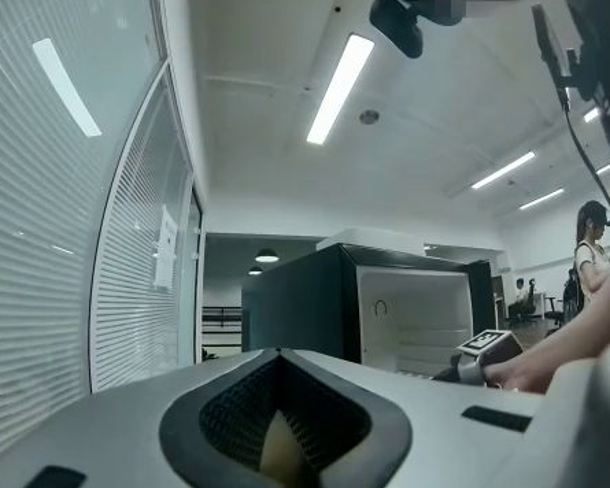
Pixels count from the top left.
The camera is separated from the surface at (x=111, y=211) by 0.54 m.
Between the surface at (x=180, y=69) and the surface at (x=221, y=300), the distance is 3.31 m.
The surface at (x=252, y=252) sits 3.82 m from the camera.
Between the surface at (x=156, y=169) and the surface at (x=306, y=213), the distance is 2.45 m.
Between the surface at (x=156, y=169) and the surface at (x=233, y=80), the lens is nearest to the surface at (x=156, y=169).
